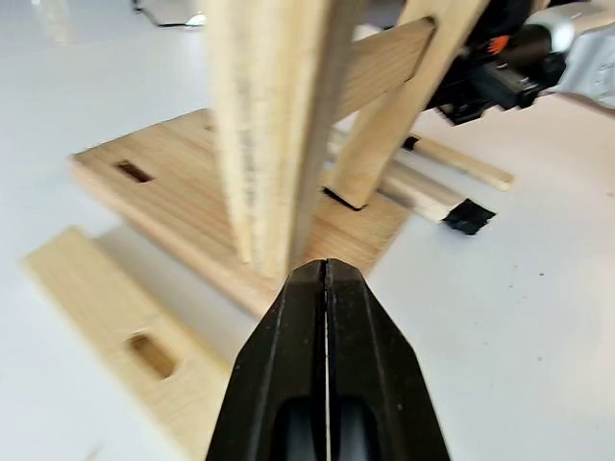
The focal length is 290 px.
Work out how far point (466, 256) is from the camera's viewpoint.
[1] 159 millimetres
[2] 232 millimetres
2
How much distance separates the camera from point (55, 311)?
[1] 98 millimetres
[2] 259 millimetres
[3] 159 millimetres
3
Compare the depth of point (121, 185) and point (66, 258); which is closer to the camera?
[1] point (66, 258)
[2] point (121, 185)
1
